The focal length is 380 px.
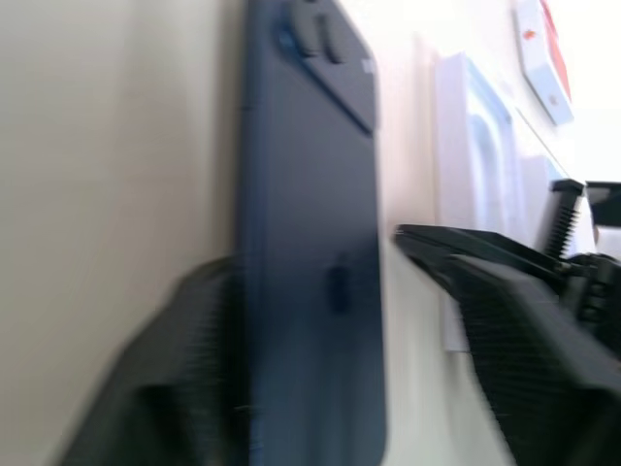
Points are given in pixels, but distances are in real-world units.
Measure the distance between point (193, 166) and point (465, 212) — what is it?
0.525 ft

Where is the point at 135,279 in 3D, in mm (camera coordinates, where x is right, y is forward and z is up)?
(-37, 80, -9)

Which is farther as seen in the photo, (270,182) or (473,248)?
(473,248)

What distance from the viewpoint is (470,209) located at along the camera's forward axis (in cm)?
20.6

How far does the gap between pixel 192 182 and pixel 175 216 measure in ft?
0.04

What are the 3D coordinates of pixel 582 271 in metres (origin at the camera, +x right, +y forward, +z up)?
(0.125, 0.172, -0.017)

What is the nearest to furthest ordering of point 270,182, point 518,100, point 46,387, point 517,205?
point 46,387, point 270,182, point 517,205, point 518,100

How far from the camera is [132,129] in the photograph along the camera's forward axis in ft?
0.29

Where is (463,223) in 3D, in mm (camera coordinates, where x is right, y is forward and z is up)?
(84, 207, 6)

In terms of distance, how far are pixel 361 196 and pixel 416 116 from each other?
0.09m

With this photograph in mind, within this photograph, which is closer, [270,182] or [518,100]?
[270,182]

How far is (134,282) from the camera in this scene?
0.263 ft

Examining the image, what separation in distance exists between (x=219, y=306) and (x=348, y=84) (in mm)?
108

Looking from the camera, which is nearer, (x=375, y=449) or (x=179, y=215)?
(x=179, y=215)

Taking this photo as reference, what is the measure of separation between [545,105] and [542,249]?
42.3 centimetres

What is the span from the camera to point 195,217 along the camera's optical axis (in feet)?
0.30

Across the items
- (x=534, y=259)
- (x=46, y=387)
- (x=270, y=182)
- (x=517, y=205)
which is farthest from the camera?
(x=517, y=205)

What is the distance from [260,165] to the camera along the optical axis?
103mm

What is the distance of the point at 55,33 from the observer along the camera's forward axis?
0.264 feet

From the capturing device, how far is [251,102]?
10.7 centimetres

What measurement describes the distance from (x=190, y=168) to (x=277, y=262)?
32 millimetres

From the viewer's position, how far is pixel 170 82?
97mm

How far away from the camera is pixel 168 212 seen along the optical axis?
3.48 inches
